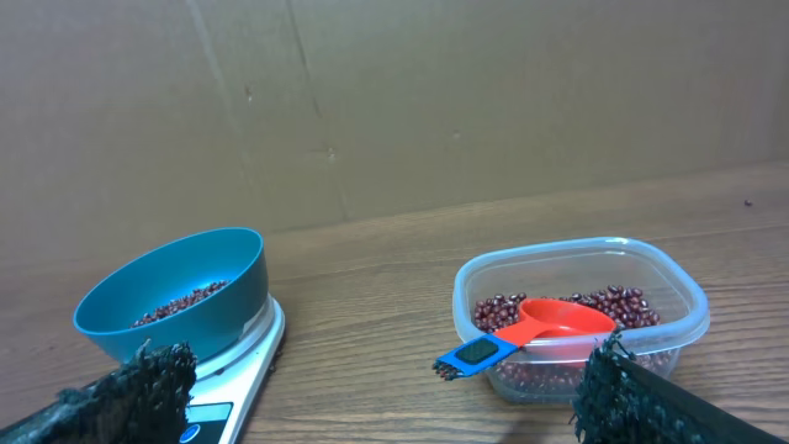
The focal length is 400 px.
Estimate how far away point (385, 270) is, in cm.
49.7
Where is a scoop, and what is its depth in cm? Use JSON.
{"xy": [568, 318], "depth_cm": 30.3}
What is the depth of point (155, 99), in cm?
61.0
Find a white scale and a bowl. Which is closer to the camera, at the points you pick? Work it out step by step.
White scale: pixel (231, 375), depth ≈ 34.7 cm
Bowl: pixel (217, 254), depth ≈ 44.7 cm
Depths: 34.7 < 44.7
Closer to the camera: white scale
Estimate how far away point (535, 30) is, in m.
0.508
